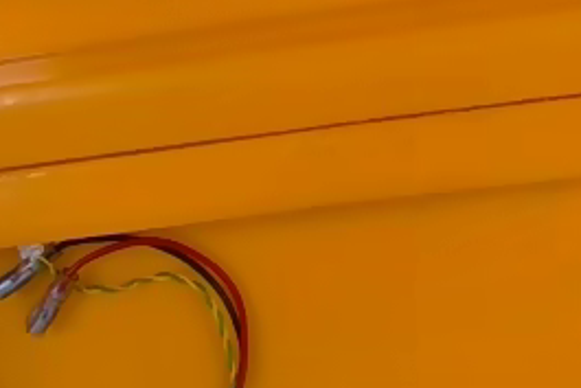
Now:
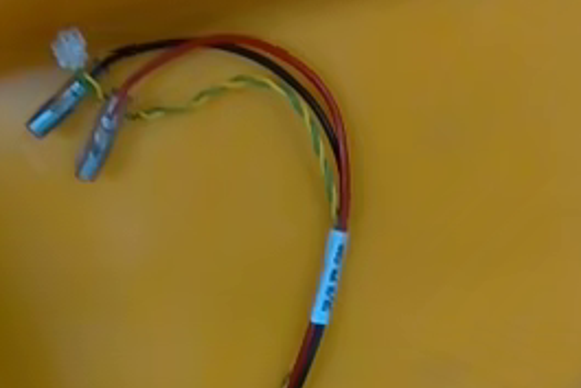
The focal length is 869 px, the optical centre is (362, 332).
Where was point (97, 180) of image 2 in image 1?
[44, 336]
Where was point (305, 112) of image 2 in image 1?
[215, 305]
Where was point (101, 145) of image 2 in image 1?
[50, 310]
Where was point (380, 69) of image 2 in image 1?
[277, 276]
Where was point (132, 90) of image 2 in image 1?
[79, 272]
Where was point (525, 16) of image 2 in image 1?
[391, 251]
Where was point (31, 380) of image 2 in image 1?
out of view
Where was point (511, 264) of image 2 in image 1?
out of view
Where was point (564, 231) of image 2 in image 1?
out of view
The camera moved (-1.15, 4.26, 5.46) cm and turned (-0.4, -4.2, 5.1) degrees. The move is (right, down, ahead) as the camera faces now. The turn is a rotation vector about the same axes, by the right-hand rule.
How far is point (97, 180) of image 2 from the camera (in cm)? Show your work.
Match in image 1: (44, 336)
Lens distortion: small
With the camera's turn undone = (44, 336) rotated by (0.4, 4.2, -5.1) degrees = (116, 355)
Shift in y = 355 - 180 = 175 px
Pixels from centre = 355 - 332 = 23 px
Depth = (focal length · move down - pixels from centre · move ahead) / shift = (869 · 4.26 - 23 · 5.46) / 175 = (3701.94 - 125.58) / 175 = 3576.36 / 175 = 20.4 cm
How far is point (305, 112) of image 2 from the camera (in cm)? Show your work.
Match in image 1: (215, 305)
Lens distortion: small
With the camera's turn undone = (215, 305) rotated by (0.4, 4.2, -5.1) degrees = (278, 309)
Shift in y = 309 - 112 = 197 px
Pixels from centre = 309 - 332 = -23 px
Depth = (focal length · move down - pixels from centre · move ahead) / shift = (869 · 4.26 - (-23) · 5.46) / 197 = (3701.94 - (-125.58)) / 197 = 3827.52 / 197 = 19.4 cm
